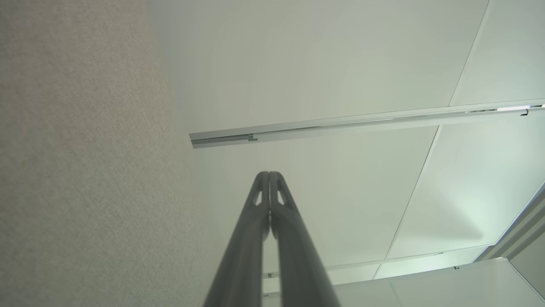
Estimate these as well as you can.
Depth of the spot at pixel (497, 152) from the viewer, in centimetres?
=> That's 55.4 centimetres.
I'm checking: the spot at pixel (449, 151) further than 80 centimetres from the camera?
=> no
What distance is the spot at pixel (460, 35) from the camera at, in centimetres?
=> Estimated at 39.4 centimetres.
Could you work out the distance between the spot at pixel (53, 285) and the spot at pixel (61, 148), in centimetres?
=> About 9.7 centimetres apart.
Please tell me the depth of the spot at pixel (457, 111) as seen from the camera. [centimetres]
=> Close to 48.2 centimetres.
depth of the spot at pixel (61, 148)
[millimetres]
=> The spot at pixel (61, 148) sits about 145 millimetres away.
